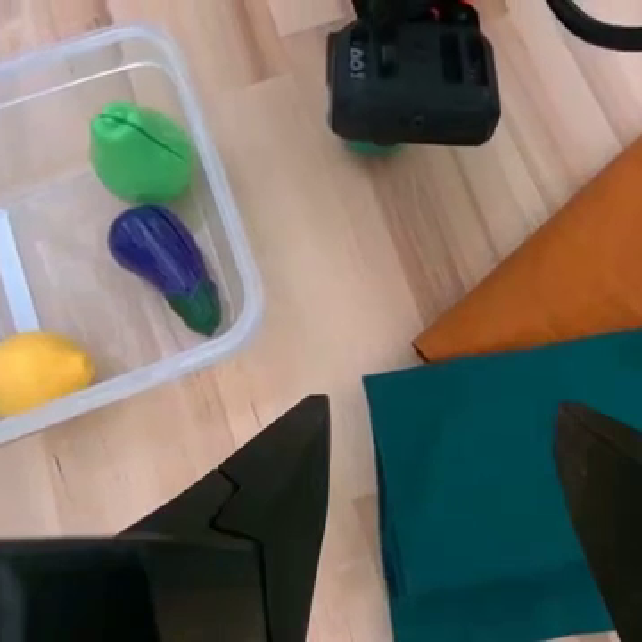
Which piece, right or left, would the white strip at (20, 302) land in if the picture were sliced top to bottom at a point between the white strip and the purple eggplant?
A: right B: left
B
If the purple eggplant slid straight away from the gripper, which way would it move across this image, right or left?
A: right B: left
B
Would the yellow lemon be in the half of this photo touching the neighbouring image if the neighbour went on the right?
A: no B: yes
A
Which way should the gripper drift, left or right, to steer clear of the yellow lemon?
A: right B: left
A
